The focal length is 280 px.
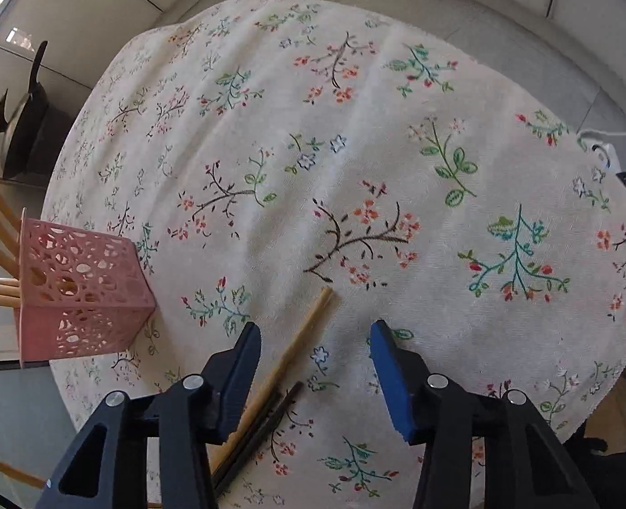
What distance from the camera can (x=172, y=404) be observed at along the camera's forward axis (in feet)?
0.208

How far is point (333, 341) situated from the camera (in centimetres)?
12.5

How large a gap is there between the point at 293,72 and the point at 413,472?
23.8 centimetres

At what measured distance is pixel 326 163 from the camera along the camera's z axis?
0.441 feet

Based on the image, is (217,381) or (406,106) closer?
(217,381)

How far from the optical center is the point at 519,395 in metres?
0.061

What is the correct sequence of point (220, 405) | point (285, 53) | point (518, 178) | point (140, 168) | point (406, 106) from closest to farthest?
1. point (220, 405)
2. point (518, 178)
3. point (406, 106)
4. point (285, 53)
5. point (140, 168)

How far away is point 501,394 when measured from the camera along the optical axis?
0.093 metres

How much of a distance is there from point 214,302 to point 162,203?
0.088 metres

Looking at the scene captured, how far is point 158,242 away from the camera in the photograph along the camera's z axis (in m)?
0.174

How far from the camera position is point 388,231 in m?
0.122

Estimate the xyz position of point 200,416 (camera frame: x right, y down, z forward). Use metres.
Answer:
(-0.033, 0.047, 0.066)

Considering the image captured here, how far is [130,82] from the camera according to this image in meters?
0.225

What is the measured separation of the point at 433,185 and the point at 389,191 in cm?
2.1

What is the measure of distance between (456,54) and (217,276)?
192 millimetres

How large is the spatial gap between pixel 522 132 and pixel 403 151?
66 millimetres

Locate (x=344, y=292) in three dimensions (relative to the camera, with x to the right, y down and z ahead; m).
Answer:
(0.015, 0.018, 0.126)

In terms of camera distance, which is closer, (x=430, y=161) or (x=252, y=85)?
(x=430, y=161)

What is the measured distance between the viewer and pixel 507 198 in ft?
0.334

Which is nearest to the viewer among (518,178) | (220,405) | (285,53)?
(220,405)

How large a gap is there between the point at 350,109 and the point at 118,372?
0.901 feet

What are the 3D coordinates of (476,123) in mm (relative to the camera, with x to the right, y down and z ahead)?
(80, -65, 108)

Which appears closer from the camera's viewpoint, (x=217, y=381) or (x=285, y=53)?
(x=217, y=381)
